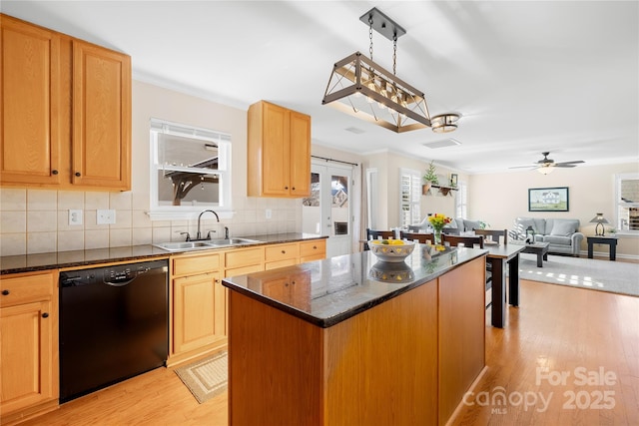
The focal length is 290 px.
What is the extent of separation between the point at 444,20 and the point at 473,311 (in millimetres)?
1925

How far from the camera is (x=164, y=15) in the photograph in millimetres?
1844

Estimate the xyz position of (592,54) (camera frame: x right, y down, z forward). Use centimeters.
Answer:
(212, -123, 228)

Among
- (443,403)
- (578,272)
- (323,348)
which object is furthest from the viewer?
(578,272)

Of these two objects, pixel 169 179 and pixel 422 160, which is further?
pixel 422 160

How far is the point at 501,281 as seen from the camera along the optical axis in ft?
9.91

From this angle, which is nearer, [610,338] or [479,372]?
[479,372]

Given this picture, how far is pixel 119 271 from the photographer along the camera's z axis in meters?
2.01

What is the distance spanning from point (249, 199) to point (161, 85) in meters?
1.41

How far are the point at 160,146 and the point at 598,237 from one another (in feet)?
29.9

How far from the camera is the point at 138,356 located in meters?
2.14

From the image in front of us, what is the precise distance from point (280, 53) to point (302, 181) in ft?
5.34

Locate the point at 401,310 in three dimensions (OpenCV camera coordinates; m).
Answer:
(0.35, 0.42, 1.26)

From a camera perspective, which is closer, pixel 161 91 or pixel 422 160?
pixel 161 91

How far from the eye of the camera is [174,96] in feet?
9.34

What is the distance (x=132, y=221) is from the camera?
2572mm

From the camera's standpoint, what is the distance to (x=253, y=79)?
2717 mm

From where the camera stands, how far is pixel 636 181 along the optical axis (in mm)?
7074

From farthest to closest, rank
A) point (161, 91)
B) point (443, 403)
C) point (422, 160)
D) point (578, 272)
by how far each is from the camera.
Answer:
point (422, 160)
point (578, 272)
point (161, 91)
point (443, 403)

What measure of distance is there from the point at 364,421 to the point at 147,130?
2.82m

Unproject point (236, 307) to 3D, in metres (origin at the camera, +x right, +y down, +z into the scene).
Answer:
(-0.36, 0.41, 1.28)

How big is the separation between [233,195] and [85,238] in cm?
139

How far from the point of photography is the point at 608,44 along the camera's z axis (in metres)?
2.14
